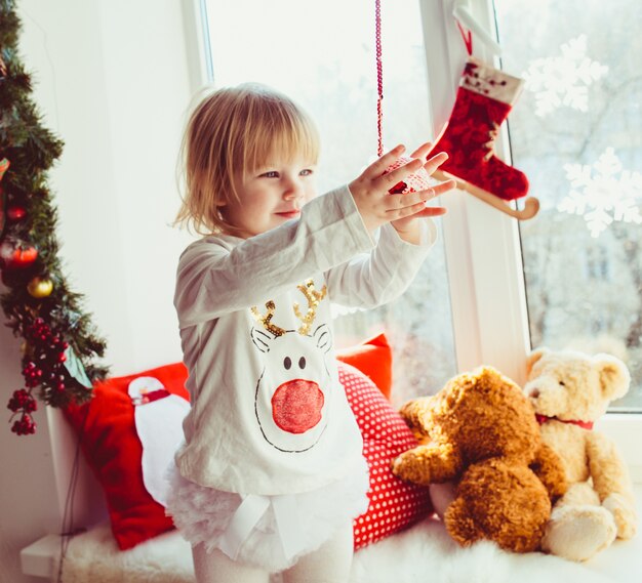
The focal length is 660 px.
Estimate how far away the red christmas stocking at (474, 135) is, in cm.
136.9
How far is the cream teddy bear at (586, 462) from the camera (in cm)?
123.8
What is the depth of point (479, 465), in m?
1.135
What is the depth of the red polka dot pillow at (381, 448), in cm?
121.4
